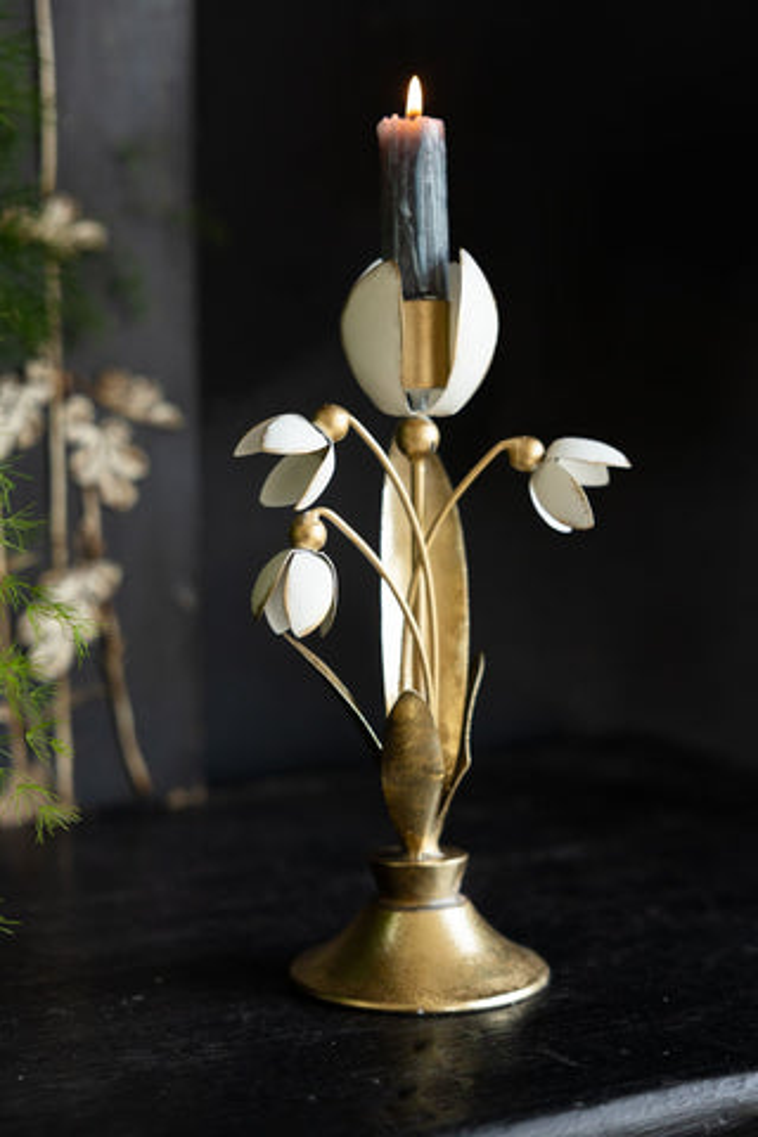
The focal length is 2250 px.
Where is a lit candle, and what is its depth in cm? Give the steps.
Position in the image: (415, 197)
Endpoints: (413, 76), (422, 297)
Size in pixels = √((422 − 413)² + (297 − 76)²) = 221 px
True size ≈ 7.3 cm
Distance from the camera = focal length × true size ÷ size in pixels = 2250 × 7.3 ÷ 221 = 74.3 cm
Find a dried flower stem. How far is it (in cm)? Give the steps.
Position in the image: (114, 657)
Endpoints: (86, 489), (140, 794)
Size in pixels = √((140 − 86)² + (794 − 489)²) = 310 px
True size ≈ 14.6 cm
Distance from the camera = focal length × true size ÷ size in pixels = 2250 × 14.6 ÷ 310 = 106.0 cm
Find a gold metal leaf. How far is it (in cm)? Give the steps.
Position in the image: (444, 598)
Endpoints: (394, 446), (448, 785)
Size in pixels = √((448 − 394)² + (785 − 446)²) = 343 px
True size ≈ 11.8 cm
Distance from the camera = focal length × true size ÷ size in pixels = 2250 × 11.8 ÷ 343 = 77.4 cm
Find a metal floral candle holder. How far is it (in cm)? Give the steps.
Position in the image: (413, 628)
Endpoints: (392, 266), (420, 1005)
Size in pixels = √((420 − 392)² + (1005 − 266)²) = 740 px
True size ≈ 24.7 cm
Distance from the camera = focal length × true size ÷ size in pixels = 2250 × 24.7 ÷ 740 = 75.1 cm
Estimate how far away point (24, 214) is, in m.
1.00
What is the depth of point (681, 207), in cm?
124.8
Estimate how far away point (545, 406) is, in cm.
127.7
